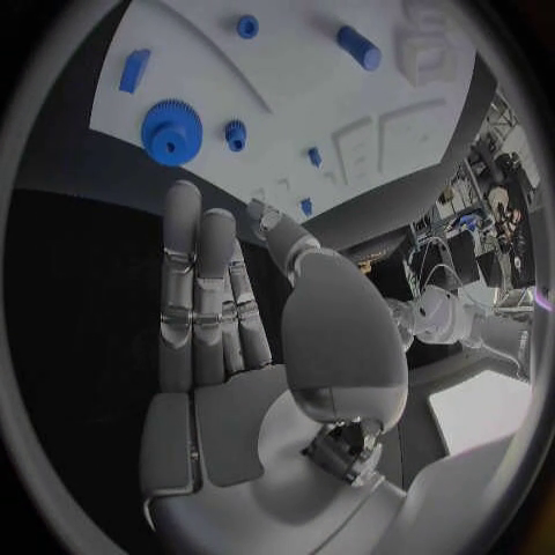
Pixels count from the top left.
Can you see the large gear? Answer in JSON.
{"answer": true}
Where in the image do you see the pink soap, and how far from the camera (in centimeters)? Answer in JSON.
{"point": null, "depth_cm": null}
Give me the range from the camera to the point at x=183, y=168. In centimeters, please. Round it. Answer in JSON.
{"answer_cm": 16}
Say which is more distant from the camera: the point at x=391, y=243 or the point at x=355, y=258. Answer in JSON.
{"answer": "point at x=355, y=258"}
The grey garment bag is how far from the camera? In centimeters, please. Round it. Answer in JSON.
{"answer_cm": null}
